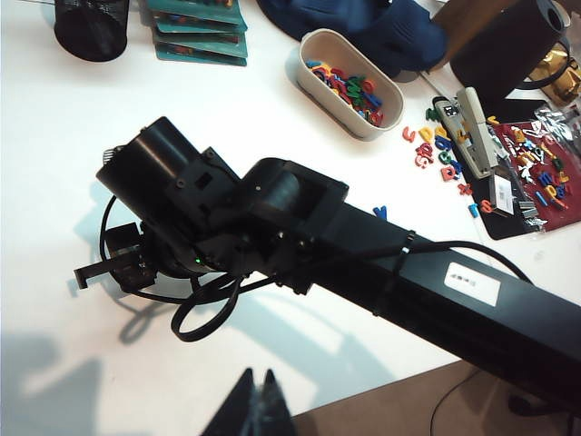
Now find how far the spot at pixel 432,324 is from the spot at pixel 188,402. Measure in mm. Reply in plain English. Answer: The direct distance between the spot at pixel 188,402 and the spot at pixel 432,324 works out to 300 mm.
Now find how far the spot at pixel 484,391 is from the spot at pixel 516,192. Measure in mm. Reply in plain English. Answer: The direct distance between the spot at pixel 516,192 and the spot at pixel 484,391 works out to 934 mm.
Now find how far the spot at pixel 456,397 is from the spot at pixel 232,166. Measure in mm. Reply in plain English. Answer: The direct distance between the spot at pixel 232,166 and the spot at pixel 456,397 works out to 1193 mm.
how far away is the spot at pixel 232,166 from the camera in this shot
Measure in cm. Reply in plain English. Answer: In camera coordinates, the spot at pixel 232,166 has a depth of 54.5 cm.
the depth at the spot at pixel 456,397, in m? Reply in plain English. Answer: From where the picture was taken, the spot at pixel 456,397 is about 1.347 m away.
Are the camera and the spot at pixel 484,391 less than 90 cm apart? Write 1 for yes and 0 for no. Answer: 0
